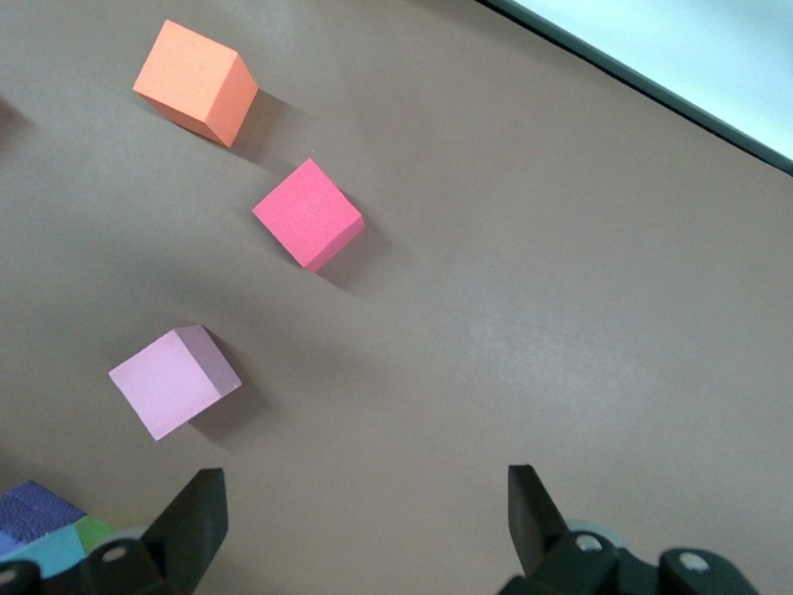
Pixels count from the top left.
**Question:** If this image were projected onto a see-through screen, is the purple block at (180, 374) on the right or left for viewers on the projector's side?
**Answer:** Left.

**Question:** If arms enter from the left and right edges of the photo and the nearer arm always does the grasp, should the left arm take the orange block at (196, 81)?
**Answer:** Yes.

